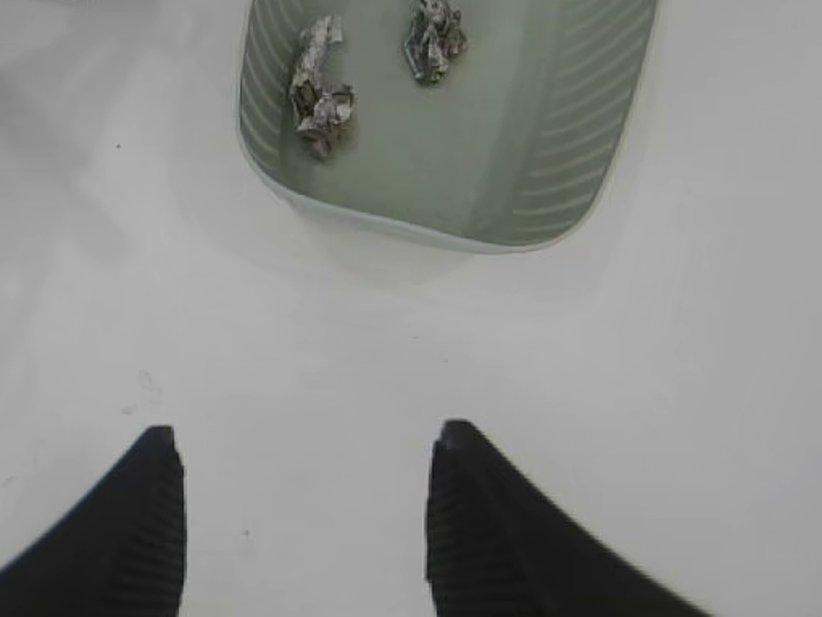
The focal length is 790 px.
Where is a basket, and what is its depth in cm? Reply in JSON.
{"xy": [597, 136], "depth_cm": 33.3}
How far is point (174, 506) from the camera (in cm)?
10.8
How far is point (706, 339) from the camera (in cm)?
39.4
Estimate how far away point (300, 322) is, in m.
0.39
